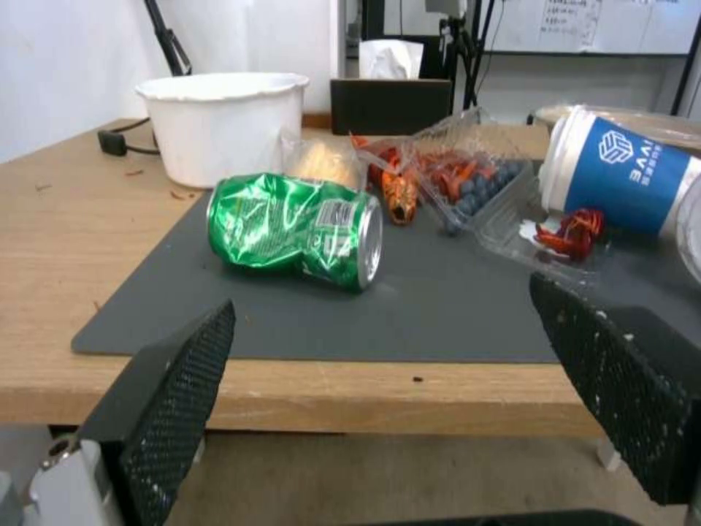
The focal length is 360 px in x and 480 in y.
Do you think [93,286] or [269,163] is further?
[269,163]

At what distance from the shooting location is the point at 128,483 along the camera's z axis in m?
0.07

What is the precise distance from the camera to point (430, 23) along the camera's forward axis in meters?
2.34

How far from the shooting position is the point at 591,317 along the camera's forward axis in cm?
8.9

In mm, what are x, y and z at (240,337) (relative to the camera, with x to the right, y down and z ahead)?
(-74, 36, 244)

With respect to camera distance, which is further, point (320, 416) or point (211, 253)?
point (211, 253)

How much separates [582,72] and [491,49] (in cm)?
77.6

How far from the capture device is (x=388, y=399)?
0.21 metres

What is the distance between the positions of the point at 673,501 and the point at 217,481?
1151mm

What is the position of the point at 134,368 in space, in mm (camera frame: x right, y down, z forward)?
(-50, 18, 83)

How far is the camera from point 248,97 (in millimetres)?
411

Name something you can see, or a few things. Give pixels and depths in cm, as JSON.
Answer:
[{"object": "crushed green can", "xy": [293, 230], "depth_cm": 28.9}]

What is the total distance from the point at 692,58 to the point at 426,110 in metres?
2.98

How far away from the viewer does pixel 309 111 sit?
0.76m

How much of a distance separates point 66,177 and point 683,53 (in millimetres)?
3403

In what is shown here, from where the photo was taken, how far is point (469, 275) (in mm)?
304

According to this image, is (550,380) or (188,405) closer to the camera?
(188,405)

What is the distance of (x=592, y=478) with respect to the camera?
1.04 m
